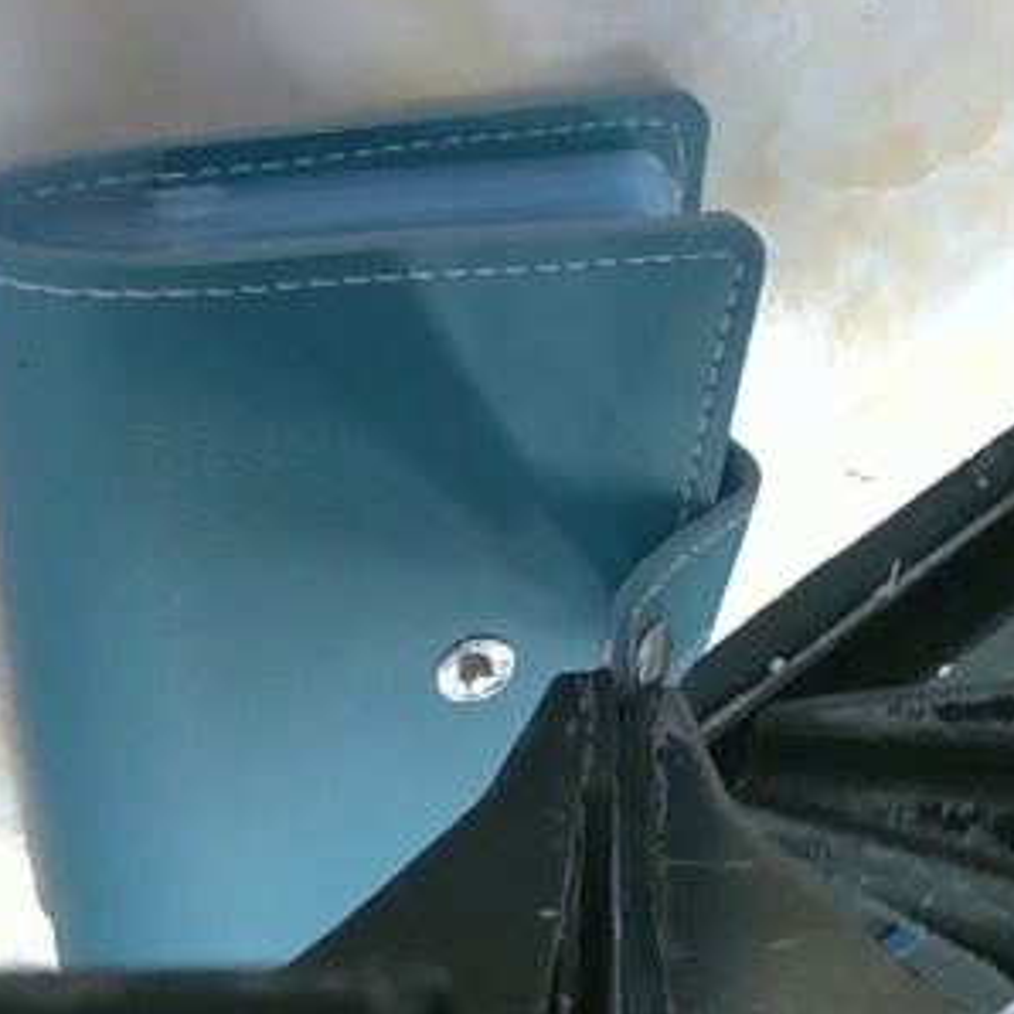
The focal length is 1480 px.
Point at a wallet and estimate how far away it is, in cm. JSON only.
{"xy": [352, 345], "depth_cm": 12.8}
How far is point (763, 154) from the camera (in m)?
0.17
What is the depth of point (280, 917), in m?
0.16
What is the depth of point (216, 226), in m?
0.13
